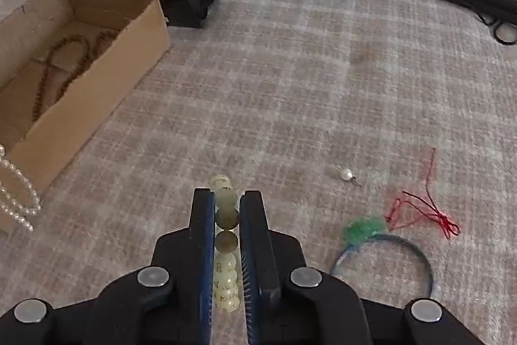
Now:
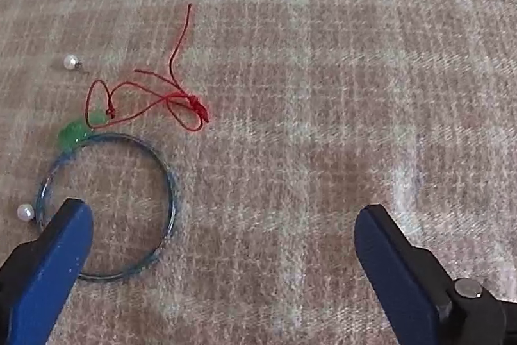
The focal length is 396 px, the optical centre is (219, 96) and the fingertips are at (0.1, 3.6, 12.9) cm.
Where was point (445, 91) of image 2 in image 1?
out of view
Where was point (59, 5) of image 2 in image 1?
[321, 121]
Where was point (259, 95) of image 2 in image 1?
[479, 220]
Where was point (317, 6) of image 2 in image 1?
[507, 162]
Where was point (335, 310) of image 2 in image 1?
out of view
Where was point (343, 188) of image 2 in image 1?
out of view
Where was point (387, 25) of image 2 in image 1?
out of view
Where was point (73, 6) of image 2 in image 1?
[335, 125]
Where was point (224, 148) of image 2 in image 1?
[461, 252]
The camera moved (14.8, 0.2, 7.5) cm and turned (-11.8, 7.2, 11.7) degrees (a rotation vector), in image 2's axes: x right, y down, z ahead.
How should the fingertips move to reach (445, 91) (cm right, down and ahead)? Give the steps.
Match in image 1: out of view, so can't triangulate
Depth by eye ≈ 17.4 cm
Right of the camera ≈ 11.3 cm
Down from the camera ≈ -0.2 cm
From the fingertips = (right, down, depth) − fingertips = (11.3, -0.2, 17.4) − (0.1, 3.6, 12.9) = (11.2, -3.8, 4.5) cm
If I closed now, would that point be between the fingertips? no
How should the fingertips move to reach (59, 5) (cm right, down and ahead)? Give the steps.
Match in image 1: (321, 121)
Lens distortion: too large to triangulate
Depth by eye ≈ 24.6 cm
Right of the camera ≈ -10.7 cm
Down from the camera ≈ -6.1 cm
From the fingertips = (right, down, depth) − fingertips = (-10.7, -6.1, 24.6) − (0.1, 3.6, 12.9) = (-10.8, -9.7, 11.7) cm
If I closed now, would that point be between the fingertips? no
